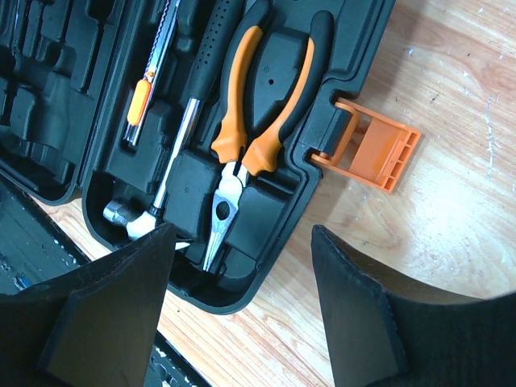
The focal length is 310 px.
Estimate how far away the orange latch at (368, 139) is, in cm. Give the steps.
Real size ≈ 3.5 cm
Edge pixels: (353, 178), (379, 114)
Size in the image = √((379 - 353)² + (178 - 114)²) = 69 px
Depth = focal length × real size / size in the image = 310 × 3.5 / 69 = 15.7 cm
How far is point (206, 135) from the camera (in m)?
0.201
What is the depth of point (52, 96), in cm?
24.9
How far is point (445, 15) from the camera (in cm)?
15.9
